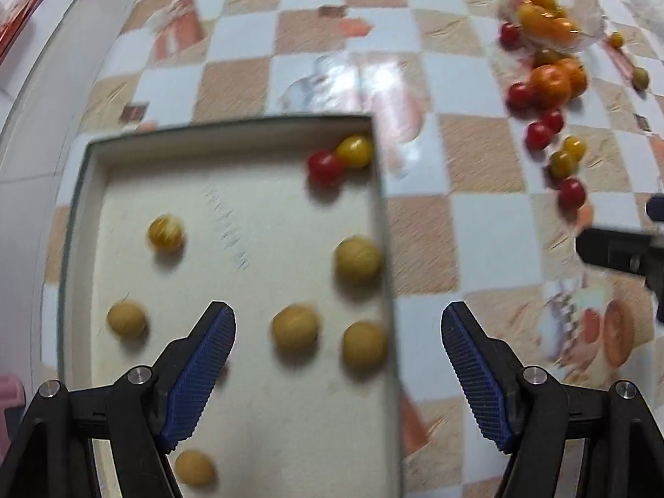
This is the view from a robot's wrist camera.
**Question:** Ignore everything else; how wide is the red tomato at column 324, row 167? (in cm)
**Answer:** 2.2 centimetres.

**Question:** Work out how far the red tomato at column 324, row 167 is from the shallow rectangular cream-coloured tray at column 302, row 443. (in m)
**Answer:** 0.168 metres.

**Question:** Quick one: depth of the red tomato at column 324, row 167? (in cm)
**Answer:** 20.5 centimetres.

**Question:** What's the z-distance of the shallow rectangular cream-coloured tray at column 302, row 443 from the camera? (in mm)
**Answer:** 168 millimetres.

